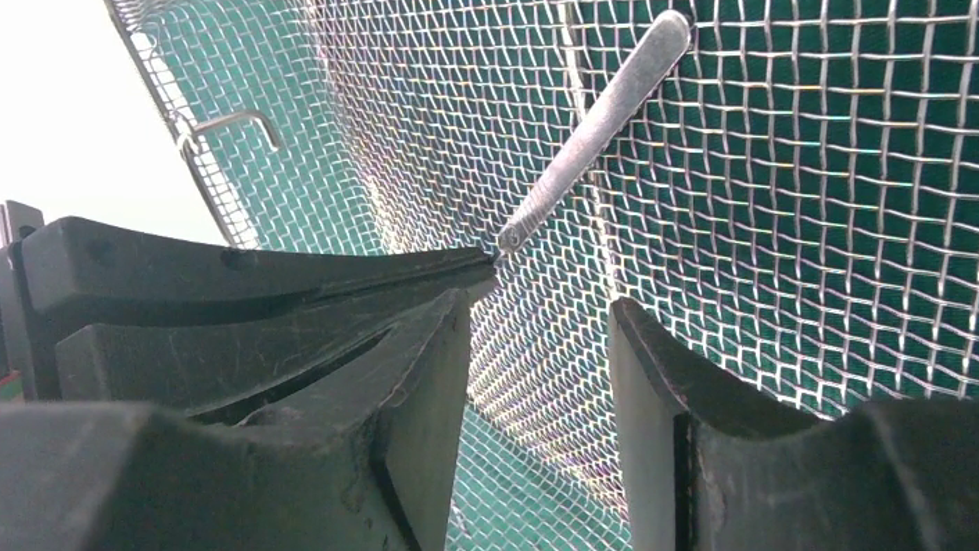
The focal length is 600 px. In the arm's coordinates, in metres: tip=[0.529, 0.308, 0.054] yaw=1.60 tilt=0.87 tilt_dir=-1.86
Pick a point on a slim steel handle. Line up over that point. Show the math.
Slim steel handle: at (664, 42)
Going straight down, the gripper lands at: (619, 259)
Offset right in the image: about 0.011 m
Offset up in the image: about 0.063 m
Image right, in the arm's axes = (cos(yaw), sin(yaw)) = (cos(1.60), sin(1.60)) = (-0.029, 1.000)
Image up, in the arm's axes = (-sin(yaw), cos(yaw)) = (-1.000, -0.029)
Move = offset right * image right + offset up * image up = 0.011 * (-0.029, 1.000) + 0.063 * (-1.000, -0.029) = (-0.063, 0.009) m
New position = tip + move = (0.529, 0.308) + (-0.063, 0.009) = (0.466, 0.317) m
Length of the move = sqrt((-0.063)^2 + 0.009^2) = 0.064 m
Already lined up (within 0.02 m)? 0.064 >= 0.02, so no
